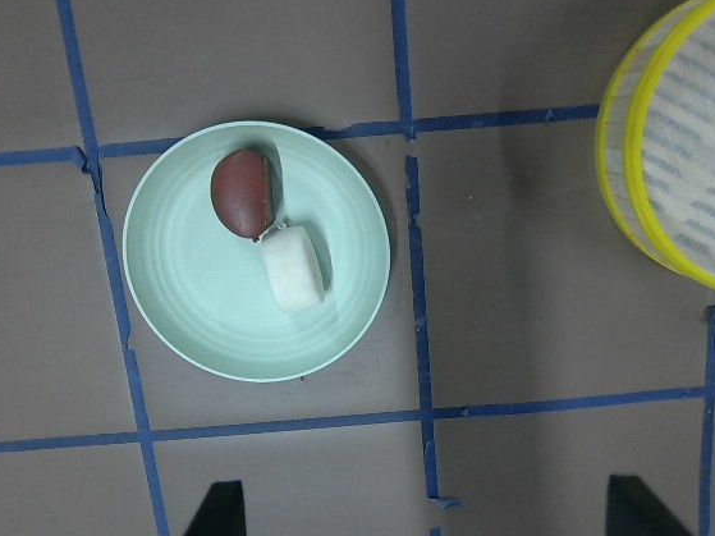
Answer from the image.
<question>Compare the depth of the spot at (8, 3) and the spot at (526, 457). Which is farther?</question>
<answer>the spot at (526, 457)</answer>
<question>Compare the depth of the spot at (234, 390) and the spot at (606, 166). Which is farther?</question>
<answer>the spot at (234, 390)</answer>
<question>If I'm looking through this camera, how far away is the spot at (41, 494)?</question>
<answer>~0.525 metres</answer>
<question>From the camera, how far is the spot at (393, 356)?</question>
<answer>~0.490 metres</answer>
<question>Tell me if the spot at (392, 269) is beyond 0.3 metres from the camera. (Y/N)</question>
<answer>Y</answer>
